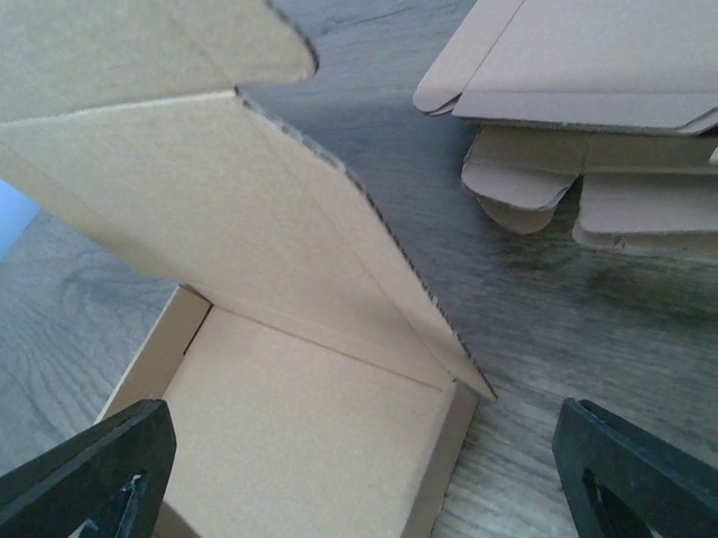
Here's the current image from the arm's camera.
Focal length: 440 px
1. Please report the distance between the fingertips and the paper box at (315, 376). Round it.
15 centimeters
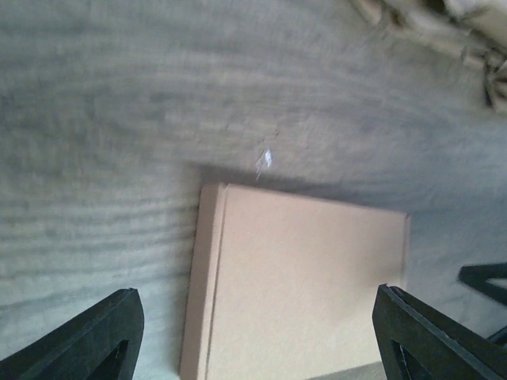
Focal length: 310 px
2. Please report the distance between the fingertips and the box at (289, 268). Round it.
13 centimeters
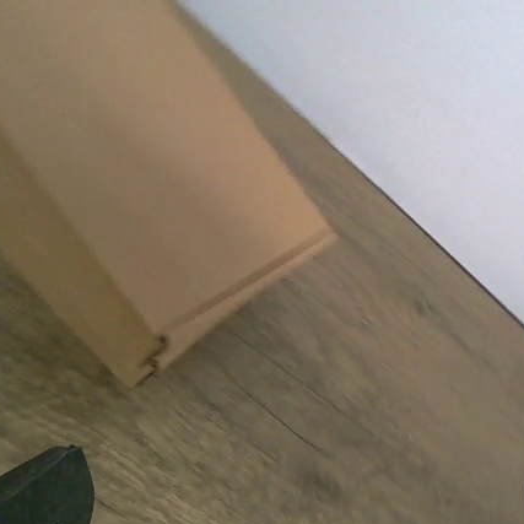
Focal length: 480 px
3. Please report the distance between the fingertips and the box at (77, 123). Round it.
19 centimeters
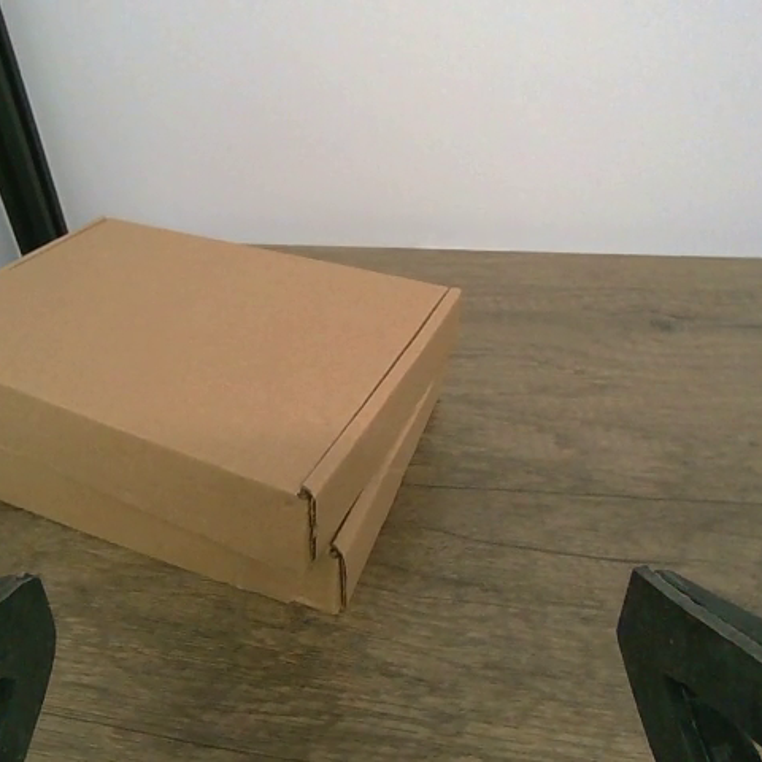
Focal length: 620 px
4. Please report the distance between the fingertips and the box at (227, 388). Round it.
13 centimeters
